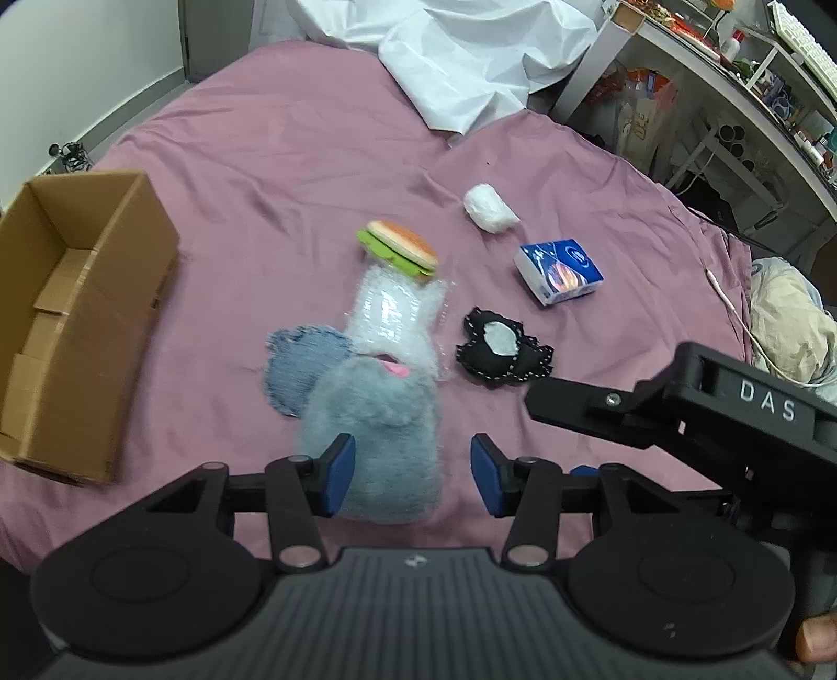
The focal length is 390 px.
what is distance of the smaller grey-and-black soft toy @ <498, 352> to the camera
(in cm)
The distance from the camera to the smaller grey-and-black soft toy @ <498, 352> is 26cm.
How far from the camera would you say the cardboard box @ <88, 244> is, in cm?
Looking through the camera, the cardboard box @ <88, 244> is about 25cm away.
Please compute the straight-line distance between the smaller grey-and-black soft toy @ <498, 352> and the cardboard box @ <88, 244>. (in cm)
In the real scene, the smaller grey-and-black soft toy @ <498, 352> and the cardboard box @ <88, 244> are separated by 36cm, point to point.
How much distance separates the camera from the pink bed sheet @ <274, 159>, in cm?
The pink bed sheet @ <274, 159> is at a depth of 34cm.
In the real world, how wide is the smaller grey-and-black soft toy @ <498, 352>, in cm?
The smaller grey-and-black soft toy @ <498, 352> is roughly 6cm across.
